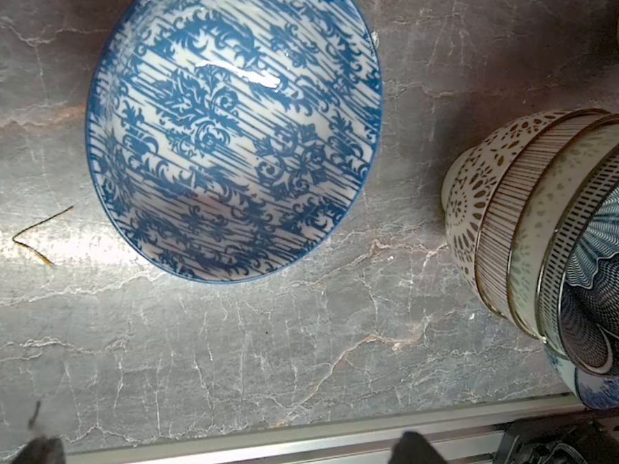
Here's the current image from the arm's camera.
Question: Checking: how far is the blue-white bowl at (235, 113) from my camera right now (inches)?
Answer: About 8.5in from the camera.

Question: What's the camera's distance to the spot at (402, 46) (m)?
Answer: It's about 0.260m away.

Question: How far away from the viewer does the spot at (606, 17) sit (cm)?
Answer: I'd say 33.1cm.

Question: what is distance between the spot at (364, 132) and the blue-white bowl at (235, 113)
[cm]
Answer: It's about 6.0cm.

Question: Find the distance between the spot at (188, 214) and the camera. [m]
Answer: It's 0.204m away.

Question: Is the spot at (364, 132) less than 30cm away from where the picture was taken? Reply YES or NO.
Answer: YES

